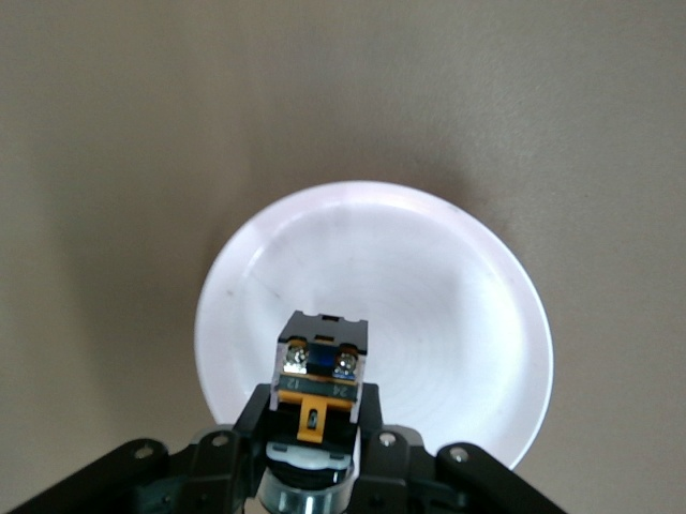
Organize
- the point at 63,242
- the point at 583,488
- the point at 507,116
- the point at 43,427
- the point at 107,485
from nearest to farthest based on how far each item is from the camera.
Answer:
the point at 107,485, the point at 507,116, the point at 583,488, the point at 63,242, the point at 43,427

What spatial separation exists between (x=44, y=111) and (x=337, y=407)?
24.6 cm

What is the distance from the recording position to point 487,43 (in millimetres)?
196

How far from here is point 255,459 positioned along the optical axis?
12.7cm

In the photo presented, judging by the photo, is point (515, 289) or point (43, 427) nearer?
point (515, 289)

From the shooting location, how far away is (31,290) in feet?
0.869

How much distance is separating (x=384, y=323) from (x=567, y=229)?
0.341 ft

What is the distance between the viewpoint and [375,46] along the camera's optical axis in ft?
0.672

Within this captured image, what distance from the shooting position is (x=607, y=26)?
18.6 centimetres

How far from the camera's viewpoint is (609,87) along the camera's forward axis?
19.0cm

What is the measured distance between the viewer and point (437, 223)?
0.675 ft

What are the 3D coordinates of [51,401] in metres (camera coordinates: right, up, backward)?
(-0.198, -0.096, -0.277)

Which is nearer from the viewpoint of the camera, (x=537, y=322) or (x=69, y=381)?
(x=537, y=322)

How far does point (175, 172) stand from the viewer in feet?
0.770

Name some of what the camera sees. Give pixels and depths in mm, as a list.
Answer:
- orange switch (322, 353): 135 mm

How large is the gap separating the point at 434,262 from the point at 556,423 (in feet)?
0.365

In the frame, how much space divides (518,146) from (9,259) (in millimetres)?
311

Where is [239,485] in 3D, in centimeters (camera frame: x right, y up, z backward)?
(-2.7, -5.7, -10.4)
